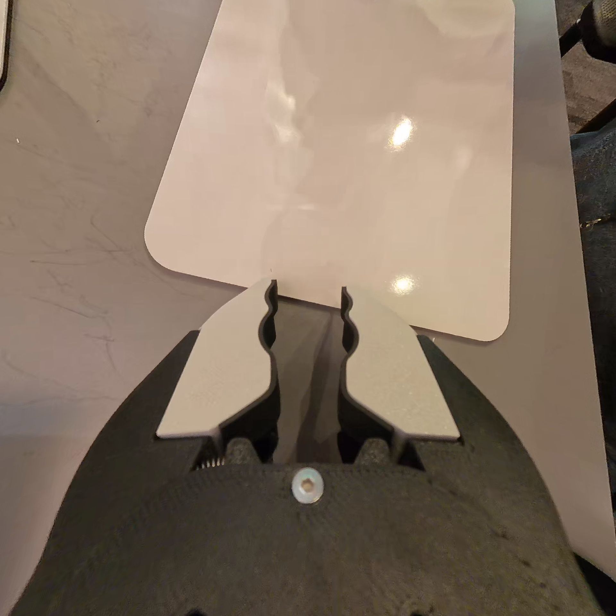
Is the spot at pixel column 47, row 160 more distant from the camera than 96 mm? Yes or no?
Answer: Yes.
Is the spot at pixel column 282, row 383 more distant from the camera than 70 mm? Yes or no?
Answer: Yes.
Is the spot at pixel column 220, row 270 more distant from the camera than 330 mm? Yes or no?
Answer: No.
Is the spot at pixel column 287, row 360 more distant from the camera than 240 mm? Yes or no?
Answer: No.
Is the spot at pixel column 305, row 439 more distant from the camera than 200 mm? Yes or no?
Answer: No.
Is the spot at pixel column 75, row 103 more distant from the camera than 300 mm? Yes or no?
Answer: No.
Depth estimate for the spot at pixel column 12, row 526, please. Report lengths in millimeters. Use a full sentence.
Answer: In camera coordinates, the spot at pixel column 12, row 526 has a depth of 106 mm.
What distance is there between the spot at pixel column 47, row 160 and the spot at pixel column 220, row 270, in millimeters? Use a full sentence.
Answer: The spot at pixel column 47, row 160 and the spot at pixel column 220, row 270 are 103 mm apart.
